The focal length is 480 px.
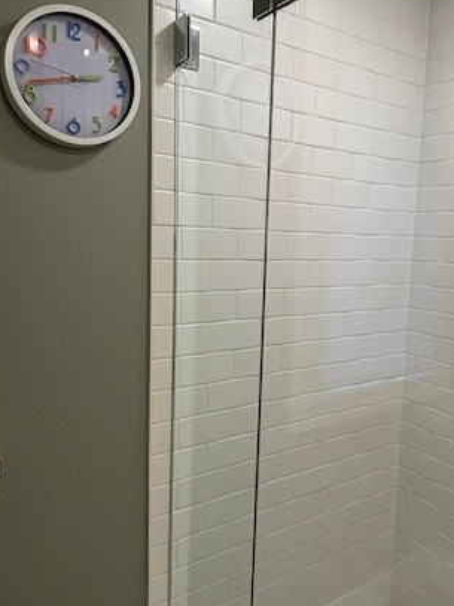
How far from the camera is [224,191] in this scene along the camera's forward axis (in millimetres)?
1312

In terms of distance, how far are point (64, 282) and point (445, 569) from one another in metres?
1.56

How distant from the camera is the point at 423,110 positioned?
163 centimetres

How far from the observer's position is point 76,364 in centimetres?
121

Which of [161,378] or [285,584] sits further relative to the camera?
[285,584]

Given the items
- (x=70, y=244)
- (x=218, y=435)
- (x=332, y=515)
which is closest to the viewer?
(x=70, y=244)

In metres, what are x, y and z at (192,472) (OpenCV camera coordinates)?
(-0.09, 0.49, 1.39)

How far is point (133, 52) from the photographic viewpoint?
3.90 ft

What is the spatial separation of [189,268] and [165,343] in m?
0.21

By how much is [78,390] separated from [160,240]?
428mm

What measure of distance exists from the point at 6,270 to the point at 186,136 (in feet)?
1.82

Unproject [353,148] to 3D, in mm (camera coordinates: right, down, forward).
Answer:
(423, -508, 1540)

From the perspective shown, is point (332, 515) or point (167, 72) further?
point (332, 515)

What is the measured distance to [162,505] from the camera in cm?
137

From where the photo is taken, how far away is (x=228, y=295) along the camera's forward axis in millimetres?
1352

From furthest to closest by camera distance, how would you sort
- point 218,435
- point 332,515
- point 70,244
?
point 332,515, point 218,435, point 70,244

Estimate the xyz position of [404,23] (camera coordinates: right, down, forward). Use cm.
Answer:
(60, -94, 156)

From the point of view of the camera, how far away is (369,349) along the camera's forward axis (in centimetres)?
167

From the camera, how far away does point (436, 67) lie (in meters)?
1.59

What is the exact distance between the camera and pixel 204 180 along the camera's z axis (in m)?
1.30

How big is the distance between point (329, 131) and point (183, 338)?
2.58 ft

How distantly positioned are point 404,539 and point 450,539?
0.19 meters
